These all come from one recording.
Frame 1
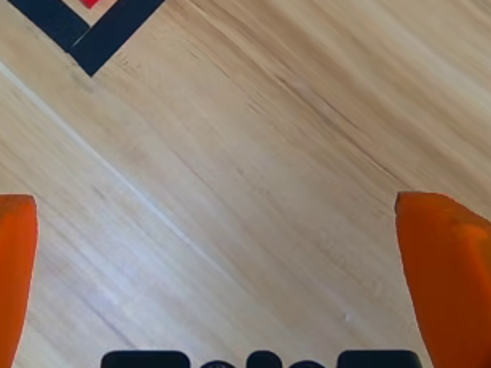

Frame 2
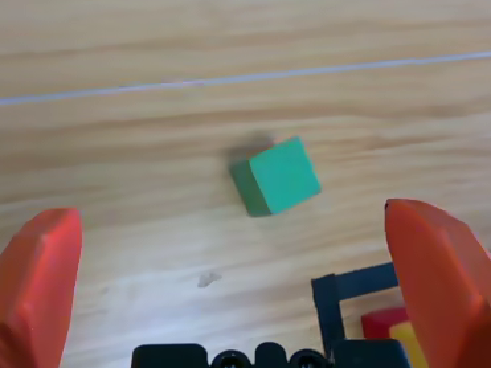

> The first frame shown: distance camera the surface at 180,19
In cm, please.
33.9
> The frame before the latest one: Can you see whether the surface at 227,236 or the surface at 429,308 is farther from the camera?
surface at 227,236
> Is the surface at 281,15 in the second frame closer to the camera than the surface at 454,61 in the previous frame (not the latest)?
no
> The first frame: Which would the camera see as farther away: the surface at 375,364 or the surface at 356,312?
surface at 356,312
